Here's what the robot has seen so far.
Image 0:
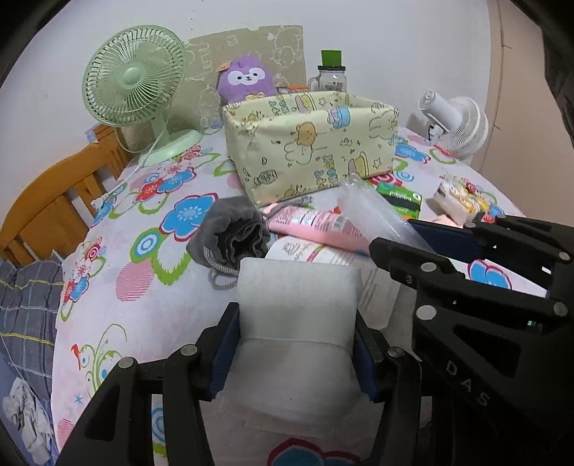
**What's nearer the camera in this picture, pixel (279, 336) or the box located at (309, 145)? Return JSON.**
{"answer": "pixel (279, 336)"}

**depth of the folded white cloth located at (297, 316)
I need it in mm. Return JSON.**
{"answer_mm": 95}

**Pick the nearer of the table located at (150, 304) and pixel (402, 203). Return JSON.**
{"answer": "table located at (150, 304)"}

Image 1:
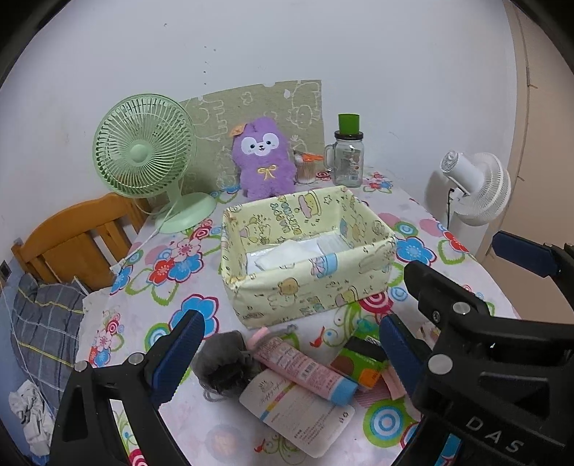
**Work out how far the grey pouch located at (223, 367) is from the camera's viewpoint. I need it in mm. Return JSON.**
{"answer_mm": 188}

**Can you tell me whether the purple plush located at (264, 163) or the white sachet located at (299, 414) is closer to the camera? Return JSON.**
{"answer": "white sachet"}

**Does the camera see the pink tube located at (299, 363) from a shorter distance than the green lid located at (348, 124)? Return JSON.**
{"answer": true}

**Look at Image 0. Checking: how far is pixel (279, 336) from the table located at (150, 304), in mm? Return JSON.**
{"answer_mm": 149}

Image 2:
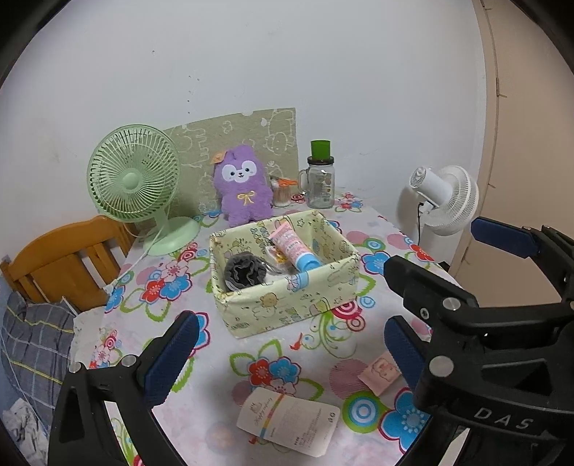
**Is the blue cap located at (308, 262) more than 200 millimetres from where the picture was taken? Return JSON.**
{"answer": true}

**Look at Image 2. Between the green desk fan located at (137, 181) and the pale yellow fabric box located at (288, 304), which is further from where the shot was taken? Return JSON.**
{"answer": "green desk fan"}

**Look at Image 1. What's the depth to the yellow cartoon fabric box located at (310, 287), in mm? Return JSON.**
{"answer_mm": 227}

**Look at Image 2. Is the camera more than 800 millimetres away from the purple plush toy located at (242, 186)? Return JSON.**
{"answer": false}

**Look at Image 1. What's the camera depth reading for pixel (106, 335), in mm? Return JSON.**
{"answer_mm": 258}

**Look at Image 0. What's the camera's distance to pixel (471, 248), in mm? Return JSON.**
{"answer_mm": 91}

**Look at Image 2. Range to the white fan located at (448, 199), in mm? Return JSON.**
{"answer_mm": 661}

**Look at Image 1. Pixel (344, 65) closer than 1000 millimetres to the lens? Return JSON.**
{"answer": true}

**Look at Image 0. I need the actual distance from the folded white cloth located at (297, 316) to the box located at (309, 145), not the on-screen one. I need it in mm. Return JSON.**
{"answer_mm": 171}

